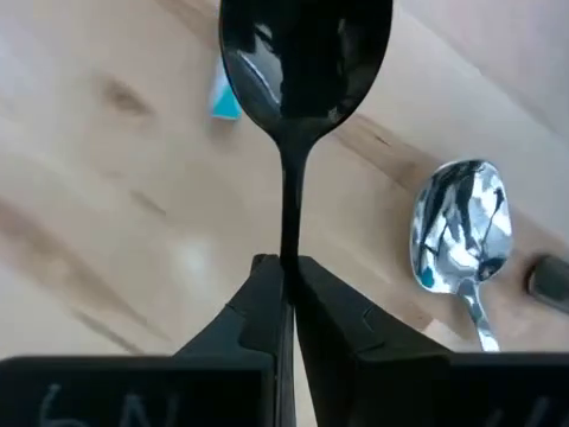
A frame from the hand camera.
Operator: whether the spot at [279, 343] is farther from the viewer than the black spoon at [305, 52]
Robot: No
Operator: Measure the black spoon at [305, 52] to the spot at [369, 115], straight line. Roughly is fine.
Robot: 70 mm
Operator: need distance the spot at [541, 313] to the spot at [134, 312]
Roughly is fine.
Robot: 173 mm
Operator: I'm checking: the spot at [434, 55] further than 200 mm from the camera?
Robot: No
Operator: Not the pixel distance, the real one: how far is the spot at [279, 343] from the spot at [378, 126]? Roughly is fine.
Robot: 115 mm
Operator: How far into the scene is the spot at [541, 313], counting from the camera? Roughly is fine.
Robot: 172 mm
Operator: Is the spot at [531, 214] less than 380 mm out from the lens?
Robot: Yes
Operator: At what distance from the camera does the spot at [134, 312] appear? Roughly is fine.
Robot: 157 mm
